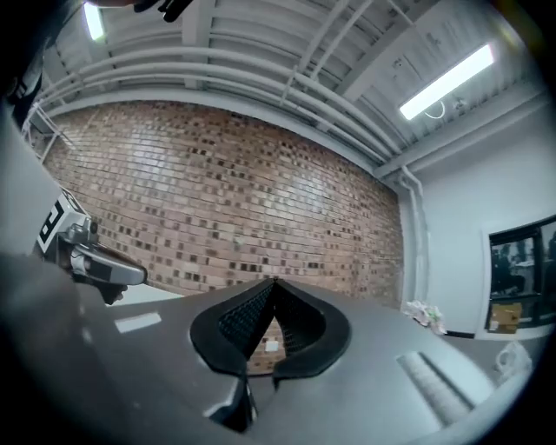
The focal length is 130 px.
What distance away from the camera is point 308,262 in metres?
1.014

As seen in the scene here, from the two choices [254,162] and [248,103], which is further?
[248,103]

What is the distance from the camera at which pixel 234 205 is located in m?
0.917

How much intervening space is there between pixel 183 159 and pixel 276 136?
88.6cm

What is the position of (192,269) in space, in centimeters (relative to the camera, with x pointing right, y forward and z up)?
(-54.4, 73.0, -33.9)

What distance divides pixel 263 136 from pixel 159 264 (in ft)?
4.458

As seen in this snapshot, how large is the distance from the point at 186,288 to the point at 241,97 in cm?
195.0

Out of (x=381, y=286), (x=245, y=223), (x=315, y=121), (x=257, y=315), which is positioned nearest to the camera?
(x=257, y=315)

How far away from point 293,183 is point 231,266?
827mm

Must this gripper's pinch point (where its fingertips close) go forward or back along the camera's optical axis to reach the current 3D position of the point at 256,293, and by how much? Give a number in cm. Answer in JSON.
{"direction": "back", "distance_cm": 2.6}

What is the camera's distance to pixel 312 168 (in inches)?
49.33

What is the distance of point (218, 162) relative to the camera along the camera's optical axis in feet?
3.084

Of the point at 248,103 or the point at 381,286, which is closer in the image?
the point at 248,103

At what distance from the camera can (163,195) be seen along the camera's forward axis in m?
0.751

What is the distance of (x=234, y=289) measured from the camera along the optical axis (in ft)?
0.267

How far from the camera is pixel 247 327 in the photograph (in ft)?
0.218

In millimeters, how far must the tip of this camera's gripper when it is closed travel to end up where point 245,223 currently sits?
836

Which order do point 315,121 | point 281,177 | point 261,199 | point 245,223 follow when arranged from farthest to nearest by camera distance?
point 315,121 > point 281,177 > point 261,199 > point 245,223

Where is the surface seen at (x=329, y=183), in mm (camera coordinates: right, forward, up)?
(556, 1292, 353)

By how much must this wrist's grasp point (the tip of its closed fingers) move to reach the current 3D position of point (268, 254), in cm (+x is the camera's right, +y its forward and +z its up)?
(-5.4, 81.4, -21.1)

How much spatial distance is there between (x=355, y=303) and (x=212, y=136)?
4.356 ft

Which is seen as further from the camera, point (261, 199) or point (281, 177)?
point (281, 177)

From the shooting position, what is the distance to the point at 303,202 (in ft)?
3.676

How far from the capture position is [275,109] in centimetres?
136.7

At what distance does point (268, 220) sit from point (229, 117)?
1.082 meters

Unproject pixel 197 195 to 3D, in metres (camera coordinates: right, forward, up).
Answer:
(-0.557, 0.839, 0.158)

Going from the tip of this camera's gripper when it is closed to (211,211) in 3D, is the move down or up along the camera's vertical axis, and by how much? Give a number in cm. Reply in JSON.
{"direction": "up", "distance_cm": 9.4}
